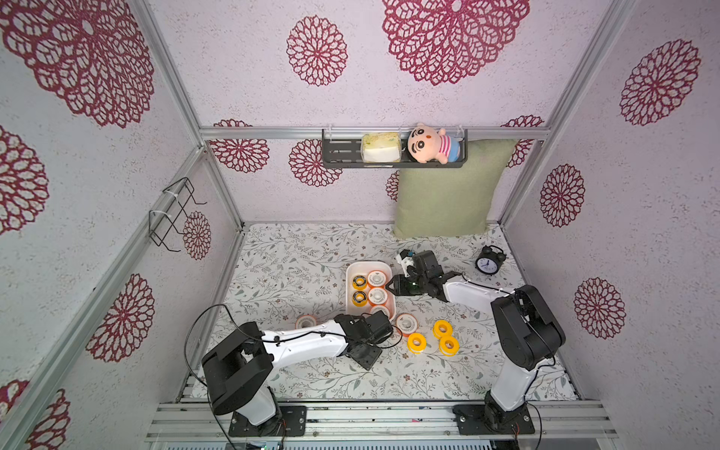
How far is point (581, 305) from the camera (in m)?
0.858
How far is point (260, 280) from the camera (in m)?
1.053
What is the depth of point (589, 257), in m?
0.823
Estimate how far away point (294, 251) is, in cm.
114.0
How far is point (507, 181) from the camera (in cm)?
114.2
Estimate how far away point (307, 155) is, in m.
1.037
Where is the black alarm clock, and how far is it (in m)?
(491, 258), 1.018 m
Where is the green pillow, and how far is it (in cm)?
(431, 201), 103.2 cm
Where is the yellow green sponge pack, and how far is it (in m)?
(377, 147), 0.923 m
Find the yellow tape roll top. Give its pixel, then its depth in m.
(441, 328), 0.917 m
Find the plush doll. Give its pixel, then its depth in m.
(426, 144), 0.859 m
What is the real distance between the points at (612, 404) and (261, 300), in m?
1.095
